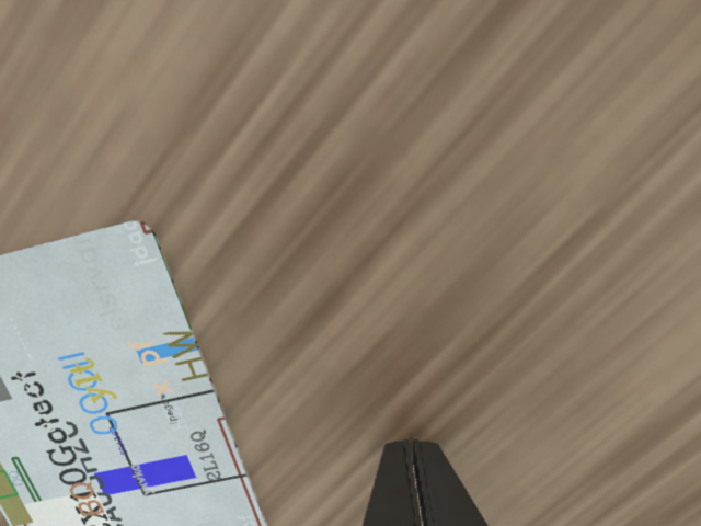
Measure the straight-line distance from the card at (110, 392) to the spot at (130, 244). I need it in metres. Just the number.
0.031

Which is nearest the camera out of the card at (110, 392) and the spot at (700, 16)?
spot at (700, 16)

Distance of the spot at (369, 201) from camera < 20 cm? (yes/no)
yes

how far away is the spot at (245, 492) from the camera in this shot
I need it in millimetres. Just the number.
102

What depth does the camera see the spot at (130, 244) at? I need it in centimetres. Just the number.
8.6

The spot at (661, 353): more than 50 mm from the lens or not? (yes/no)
yes

